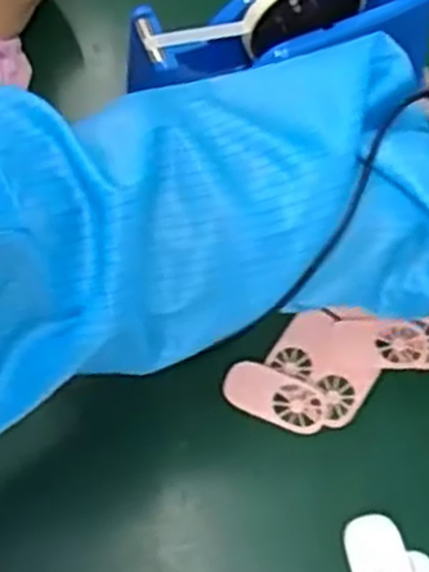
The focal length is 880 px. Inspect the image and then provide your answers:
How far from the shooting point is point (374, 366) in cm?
52.4

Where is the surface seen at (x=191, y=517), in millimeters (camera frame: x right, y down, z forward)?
(-13, 123, 493)

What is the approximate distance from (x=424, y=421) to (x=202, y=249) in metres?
0.203

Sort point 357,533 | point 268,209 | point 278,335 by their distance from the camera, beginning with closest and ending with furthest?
1. point 268,209
2. point 357,533
3. point 278,335

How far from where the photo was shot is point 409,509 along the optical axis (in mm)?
492

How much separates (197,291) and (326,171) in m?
0.078

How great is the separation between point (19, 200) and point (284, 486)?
0.782ft

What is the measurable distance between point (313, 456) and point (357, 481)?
1.04 inches

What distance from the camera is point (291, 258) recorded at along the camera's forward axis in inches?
15.39

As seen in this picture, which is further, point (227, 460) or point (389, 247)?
point (227, 460)

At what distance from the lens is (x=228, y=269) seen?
386 mm

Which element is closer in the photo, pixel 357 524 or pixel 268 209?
pixel 268 209

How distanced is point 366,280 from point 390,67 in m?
0.105

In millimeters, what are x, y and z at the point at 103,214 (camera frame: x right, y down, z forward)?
(-44, -28, 344)

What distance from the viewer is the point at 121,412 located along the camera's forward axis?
517 millimetres

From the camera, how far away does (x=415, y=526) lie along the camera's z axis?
1.598 ft

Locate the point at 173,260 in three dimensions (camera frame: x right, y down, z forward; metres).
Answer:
(-0.018, -0.011, 0.381)

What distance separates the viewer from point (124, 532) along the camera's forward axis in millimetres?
494

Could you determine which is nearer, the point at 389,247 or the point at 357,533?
the point at 389,247

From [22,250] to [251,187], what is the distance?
10.9 centimetres

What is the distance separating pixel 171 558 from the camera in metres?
0.486

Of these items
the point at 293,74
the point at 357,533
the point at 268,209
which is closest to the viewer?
the point at 268,209

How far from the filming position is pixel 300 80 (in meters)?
0.427
